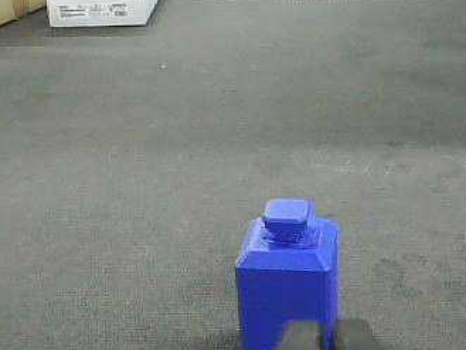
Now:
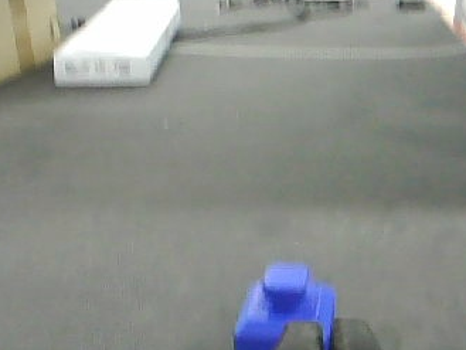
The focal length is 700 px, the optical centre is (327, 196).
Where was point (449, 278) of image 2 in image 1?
[453, 213]
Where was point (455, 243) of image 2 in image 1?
[459, 179]
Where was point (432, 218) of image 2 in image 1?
[436, 156]
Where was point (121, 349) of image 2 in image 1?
[123, 284]
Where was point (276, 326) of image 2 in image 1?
[278, 259]
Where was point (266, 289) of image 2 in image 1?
[268, 224]
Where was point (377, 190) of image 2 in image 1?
[380, 128]
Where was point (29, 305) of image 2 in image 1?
[30, 243]
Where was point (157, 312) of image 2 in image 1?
[159, 249]
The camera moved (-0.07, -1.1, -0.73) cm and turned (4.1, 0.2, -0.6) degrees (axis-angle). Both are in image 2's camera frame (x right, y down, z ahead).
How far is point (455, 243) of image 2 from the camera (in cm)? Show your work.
In image 1: (459, 179)
Lens distortion: small
Without the rotation = (459, 179) rotated by (-4.1, -0.2, 0.6) degrees = (456, 230)
Disparity in y = 230 - 243 = -13 px
Pixels from centre = 230 - 196 = 34 px
Depth = (focal length * move down - pixels from centre * move ahead) / disparity = (700 * (-1.1) - 34 * (-0.73)) / (-13) = (-770 - (-24.82)) / (-13) = -745.18 / (-13) = 57.3 cm
